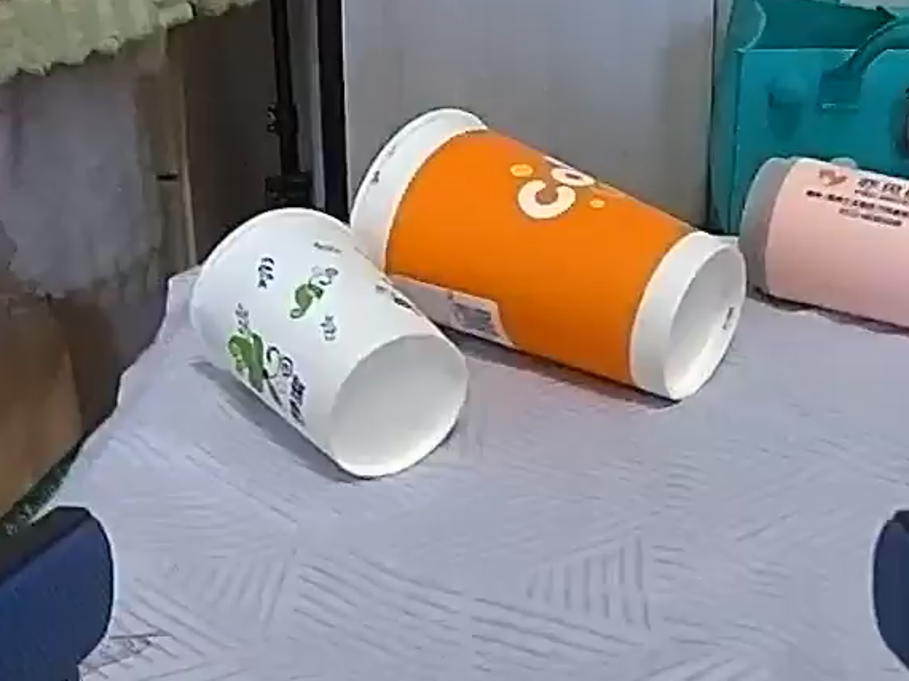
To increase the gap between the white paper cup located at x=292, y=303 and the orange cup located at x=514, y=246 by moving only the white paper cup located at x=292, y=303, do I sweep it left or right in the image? left
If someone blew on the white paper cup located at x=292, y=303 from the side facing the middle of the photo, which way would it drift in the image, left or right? left
